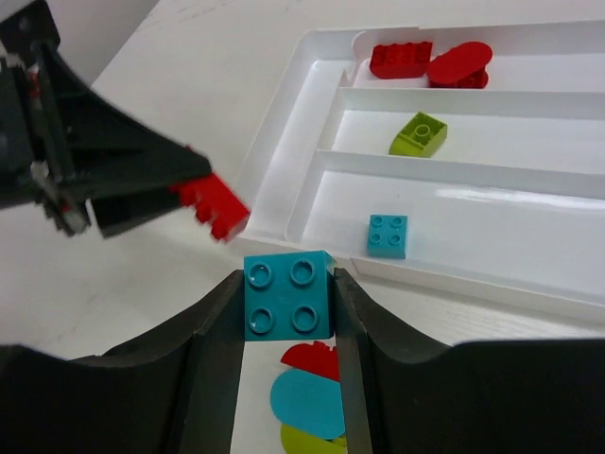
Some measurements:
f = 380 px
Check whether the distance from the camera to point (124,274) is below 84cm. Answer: Yes.
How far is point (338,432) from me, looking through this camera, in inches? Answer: 10in.
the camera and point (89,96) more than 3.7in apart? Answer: Yes.
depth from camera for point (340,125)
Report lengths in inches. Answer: 16in.
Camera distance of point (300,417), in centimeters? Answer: 26cm.
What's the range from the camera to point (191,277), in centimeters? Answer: 38cm.
